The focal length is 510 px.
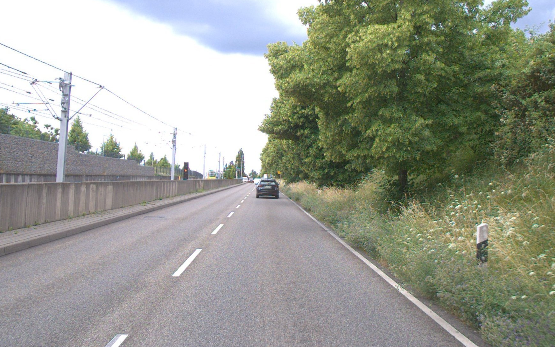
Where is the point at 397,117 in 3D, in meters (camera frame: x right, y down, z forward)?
(3.30, -1.46, 14.16)

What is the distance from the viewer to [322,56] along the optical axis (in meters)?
16.3

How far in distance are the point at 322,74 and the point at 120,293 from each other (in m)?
10.9

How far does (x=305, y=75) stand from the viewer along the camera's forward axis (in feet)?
50.7

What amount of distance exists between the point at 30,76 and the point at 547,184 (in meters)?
20.2

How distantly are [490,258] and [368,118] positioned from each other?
367 inches

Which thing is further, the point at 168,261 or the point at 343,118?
the point at 343,118

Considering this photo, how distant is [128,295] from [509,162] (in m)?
10.4

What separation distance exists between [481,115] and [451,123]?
2.85 feet

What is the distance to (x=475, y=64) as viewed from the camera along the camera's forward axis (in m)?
15.3

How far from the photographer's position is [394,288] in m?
7.21

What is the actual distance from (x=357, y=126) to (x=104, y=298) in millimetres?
10959

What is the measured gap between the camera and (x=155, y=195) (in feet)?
90.1

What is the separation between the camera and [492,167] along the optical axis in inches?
571

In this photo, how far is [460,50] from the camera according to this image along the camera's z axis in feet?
51.0

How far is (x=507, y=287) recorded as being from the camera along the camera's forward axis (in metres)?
5.48

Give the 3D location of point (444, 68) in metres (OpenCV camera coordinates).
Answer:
(4.75, -2.84, 14.67)

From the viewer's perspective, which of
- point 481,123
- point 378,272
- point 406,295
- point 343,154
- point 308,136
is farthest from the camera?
point 308,136

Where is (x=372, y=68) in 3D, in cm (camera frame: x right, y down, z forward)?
(253, -265, 1368)

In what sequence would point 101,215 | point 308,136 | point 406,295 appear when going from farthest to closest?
point 308,136, point 101,215, point 406,295

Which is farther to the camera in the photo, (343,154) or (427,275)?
(343,154)

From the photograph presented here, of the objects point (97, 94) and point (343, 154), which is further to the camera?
point (97, 94)

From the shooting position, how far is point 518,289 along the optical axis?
18.2ft
